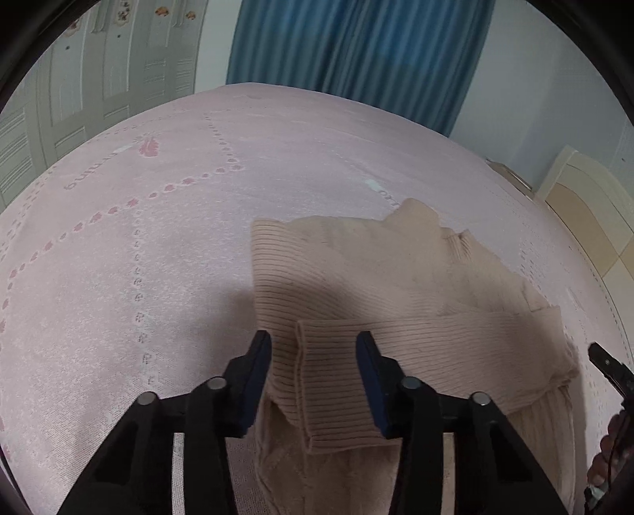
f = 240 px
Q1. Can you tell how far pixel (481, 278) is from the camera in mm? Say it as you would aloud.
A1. Two hundred forty-four millimetres.

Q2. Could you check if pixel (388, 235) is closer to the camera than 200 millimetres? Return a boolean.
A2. False

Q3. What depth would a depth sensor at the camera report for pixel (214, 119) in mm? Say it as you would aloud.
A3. Four hundred forty-three millimetres.

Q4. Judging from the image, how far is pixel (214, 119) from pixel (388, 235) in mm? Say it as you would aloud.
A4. Four hundred eighty millimetres.

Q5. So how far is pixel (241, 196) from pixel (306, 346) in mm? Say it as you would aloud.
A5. One hundred ninety-two millimetres.

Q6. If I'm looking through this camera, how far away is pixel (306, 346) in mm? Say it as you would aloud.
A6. One hundred thirty millimetres.

